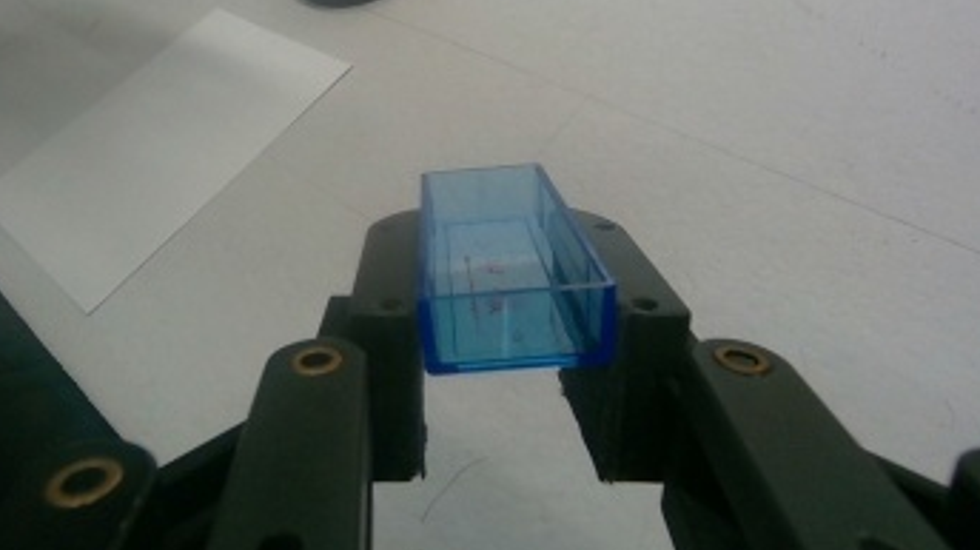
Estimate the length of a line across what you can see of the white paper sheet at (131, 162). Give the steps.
Physical size ≈ 14.6 cm
Edge pixels: (34, 255), (270, 32)
Size in the image = √((270 - 34)² + (255 - 32)²) = 325 px
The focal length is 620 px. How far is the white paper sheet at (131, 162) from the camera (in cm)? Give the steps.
Distance from the camera = focal length · physical size / size in the image = 620 · 14.6 / 325 = 27.9 cm
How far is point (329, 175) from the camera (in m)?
0.245
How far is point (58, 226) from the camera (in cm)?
25.8
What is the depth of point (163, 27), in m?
0.327
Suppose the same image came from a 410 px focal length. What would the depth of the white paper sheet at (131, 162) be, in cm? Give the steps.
Distance from the camera = focal length · physical size / size in the image = 410 · 14.6 / 325 = 18.4 cm
